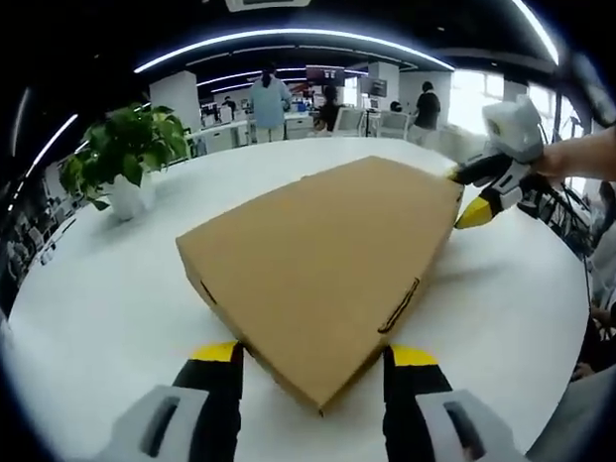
what depth is point (371,175) at
(in mm) Reply in plain English. Answer: Somewhere near 227 mm.
Point (462,187): less than 490 mm from camera? (yes/no) Answer: Yes
Estimate the distance between the camera and point (365,88). (in mm) Reply in plain English. Answer: It's 2767 mm away.
Tell me by how much point (380,86) is farther from the camera than point (202,265). (in mm) Reply in plain English. Answer: by 2666 mm
Is it point (172,213) or point (369,92) that's closer to the camera? Reply in plain English. Answer: Point (172,213) is in front.
How distant is point (369,92) from point (462,187), in mm? Reply in plain English. Answer: Roughly 3539 mm in a straight line.
Give an estimate of the distance between point (365,88) and point (371,175). (in mm) Reply in plain English. Answer: That's roughly 3532 mm.
What is the distance between point (202,265) and point (380,86), measured point to point, in mm? Reply in plain English. Answer: ~3862 mm
